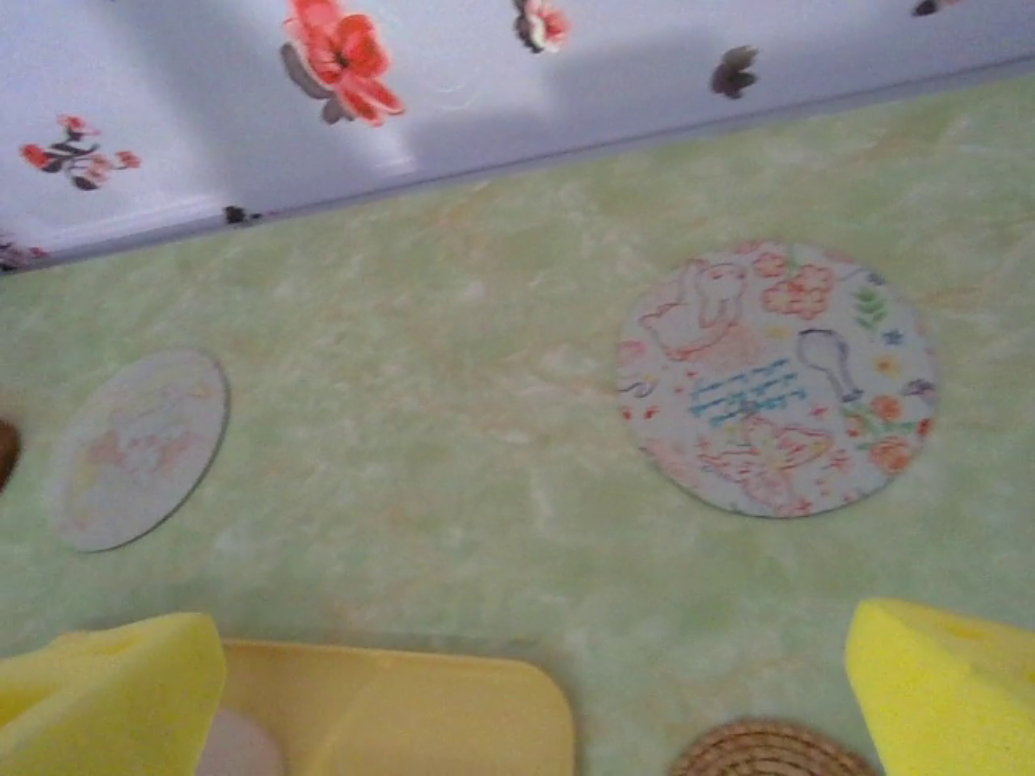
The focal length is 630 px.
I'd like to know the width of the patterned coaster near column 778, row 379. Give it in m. around 0.172 metres
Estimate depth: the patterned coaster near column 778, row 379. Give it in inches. around 14.2 inches
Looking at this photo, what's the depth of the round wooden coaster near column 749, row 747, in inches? around 11.1 inches
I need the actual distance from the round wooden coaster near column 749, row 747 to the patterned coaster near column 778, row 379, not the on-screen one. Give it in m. around 0.191 metres
